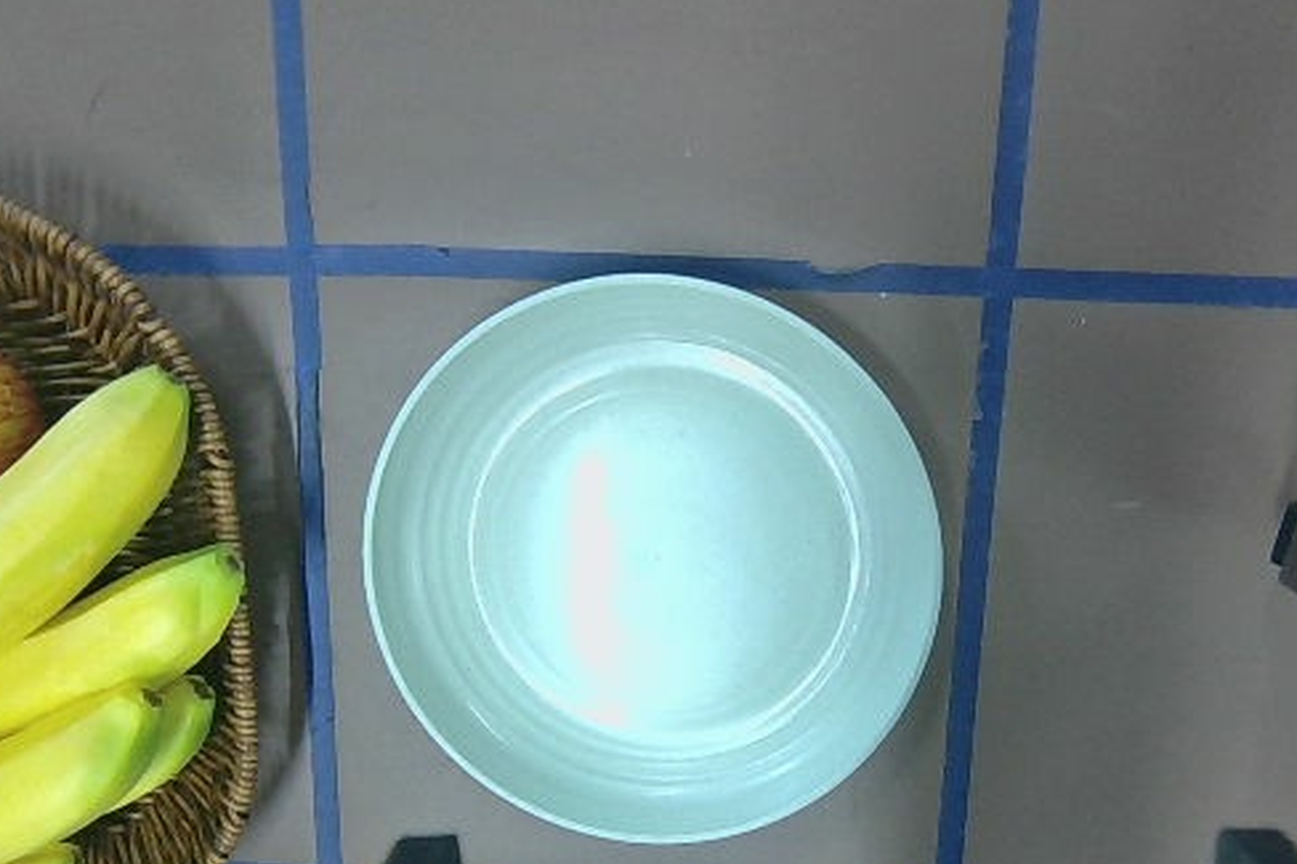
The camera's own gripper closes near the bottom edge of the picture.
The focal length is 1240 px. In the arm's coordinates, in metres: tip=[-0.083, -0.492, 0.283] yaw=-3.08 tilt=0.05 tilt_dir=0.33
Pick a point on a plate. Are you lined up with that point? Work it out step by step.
Plate: at (657, 554)
Going straight down, the gripper lands at: (838, 495)
Offset right in the image ≈ -0.063 m
Offset up in the image ≈ -0.021 m
Image right, in the arm's axes = (cos(yaw), sin(yaw)) = (cos(-3.08), sin(-3.08)) = (-0.998, -0.062)
Image up, in the arm's axes = (-sin(yaw), cos(yaw)) = (0.062, -0.998)
Move = offset right × image right + offset up × image up = -0.063 × (-0.998, -0.062) + (-0.021) × (0.062, -0.998) = (0.062, 0.025) m
New position = tip + move = (-0.083, -0.492) + (0.062, 0.025) = (-0.021, -0.467) m
Distance to move = √(0.062² + 0.025²) = 0.067 m
Lined up (within 0.02 m)? 0.067 ≥ 0.02, so no
